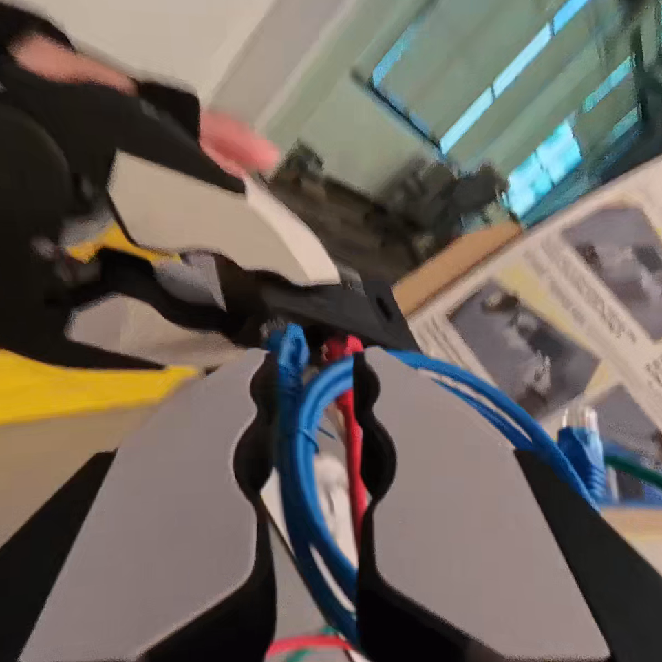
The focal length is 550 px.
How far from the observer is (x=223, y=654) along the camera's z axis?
0.07m

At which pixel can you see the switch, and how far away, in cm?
(334, 299), 22.8 cm

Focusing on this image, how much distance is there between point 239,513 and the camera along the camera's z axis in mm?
80

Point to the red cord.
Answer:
(354,449)

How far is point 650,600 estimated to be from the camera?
6.7cm

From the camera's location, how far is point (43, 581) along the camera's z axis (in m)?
0.07

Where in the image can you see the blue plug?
[291,356]

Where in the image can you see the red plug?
(341, 347)

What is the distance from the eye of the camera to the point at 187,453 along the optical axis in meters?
0.09

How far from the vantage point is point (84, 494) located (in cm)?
8.3

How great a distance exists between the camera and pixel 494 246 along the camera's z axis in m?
0.50
